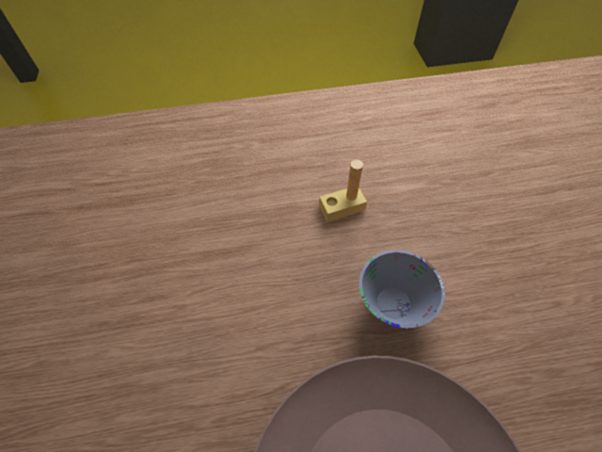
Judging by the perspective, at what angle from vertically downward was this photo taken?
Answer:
34°
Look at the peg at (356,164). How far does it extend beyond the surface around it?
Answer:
7 cm
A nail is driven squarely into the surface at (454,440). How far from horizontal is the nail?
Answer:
64°
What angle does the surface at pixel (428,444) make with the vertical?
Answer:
90°
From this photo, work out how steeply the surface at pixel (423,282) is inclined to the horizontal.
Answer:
63°
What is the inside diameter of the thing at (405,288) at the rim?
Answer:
9 cm
